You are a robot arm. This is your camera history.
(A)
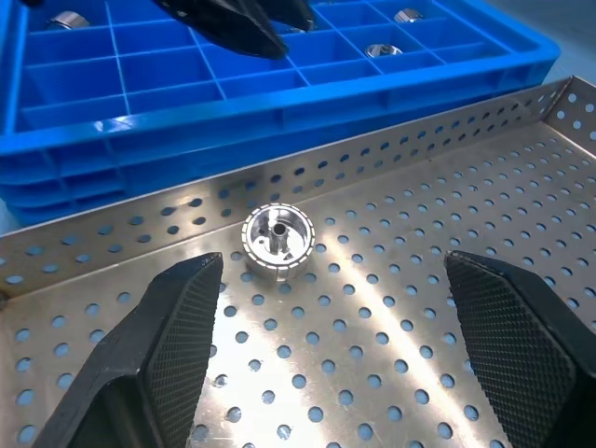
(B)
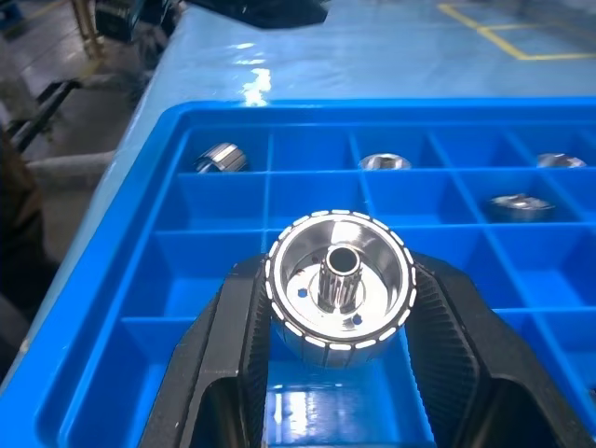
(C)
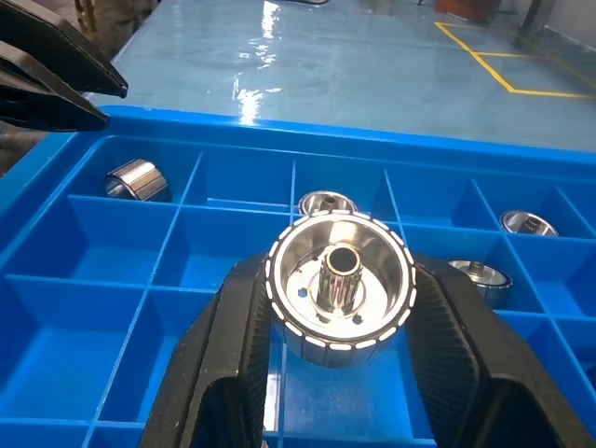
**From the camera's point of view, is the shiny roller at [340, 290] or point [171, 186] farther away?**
point [171, 186]

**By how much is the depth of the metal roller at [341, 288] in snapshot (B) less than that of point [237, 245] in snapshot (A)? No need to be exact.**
137 mm

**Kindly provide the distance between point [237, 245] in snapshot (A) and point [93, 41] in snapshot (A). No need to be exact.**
201 mm

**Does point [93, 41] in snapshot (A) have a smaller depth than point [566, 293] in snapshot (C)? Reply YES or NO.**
NO

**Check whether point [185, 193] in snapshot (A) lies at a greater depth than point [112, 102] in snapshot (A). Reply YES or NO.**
NO

